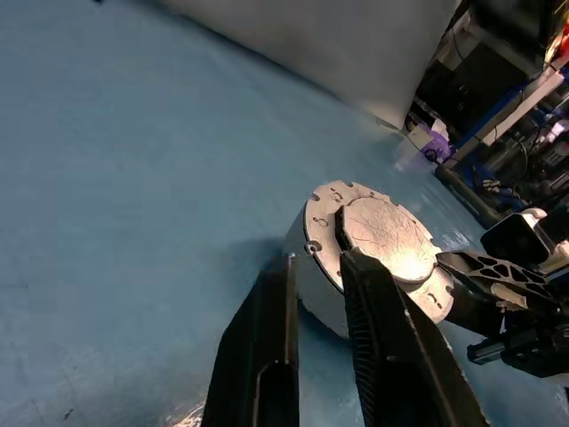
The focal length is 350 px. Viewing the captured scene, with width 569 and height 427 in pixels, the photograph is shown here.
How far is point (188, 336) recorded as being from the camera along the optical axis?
150 mm

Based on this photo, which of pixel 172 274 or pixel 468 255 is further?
pixel 468 255

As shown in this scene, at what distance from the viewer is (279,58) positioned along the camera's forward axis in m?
0.605

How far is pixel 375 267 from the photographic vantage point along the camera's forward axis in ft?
0.287

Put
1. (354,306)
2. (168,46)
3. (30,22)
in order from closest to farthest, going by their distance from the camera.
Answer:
(354,306)
(30,22)
(168,46)

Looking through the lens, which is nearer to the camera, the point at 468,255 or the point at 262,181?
the point at 468,255

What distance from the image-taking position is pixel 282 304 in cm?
7.5

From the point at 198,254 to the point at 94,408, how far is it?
8.8cm

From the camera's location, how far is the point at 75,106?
0.718ft

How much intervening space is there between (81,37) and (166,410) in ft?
0.982

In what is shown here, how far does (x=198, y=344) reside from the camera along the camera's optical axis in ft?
0.493

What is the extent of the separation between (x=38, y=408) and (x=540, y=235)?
0.288 meters

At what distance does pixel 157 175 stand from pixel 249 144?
123 mm

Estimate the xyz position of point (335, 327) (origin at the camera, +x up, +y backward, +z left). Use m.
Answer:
(-0.052, -0.162, -0.023)

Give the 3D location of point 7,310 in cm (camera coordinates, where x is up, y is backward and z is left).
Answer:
(-3.2, -11.8, 9.4)

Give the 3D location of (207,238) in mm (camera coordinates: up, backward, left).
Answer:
(-14, -202, 45)

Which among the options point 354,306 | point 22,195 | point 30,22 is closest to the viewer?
point 354,306

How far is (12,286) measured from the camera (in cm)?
12.4

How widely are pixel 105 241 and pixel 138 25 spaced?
0.311 metres

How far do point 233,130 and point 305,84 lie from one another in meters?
0.346

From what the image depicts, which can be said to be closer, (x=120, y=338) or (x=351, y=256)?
(x=351, y=256)

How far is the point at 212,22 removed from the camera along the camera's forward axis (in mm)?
505

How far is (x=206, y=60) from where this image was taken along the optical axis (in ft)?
1.384
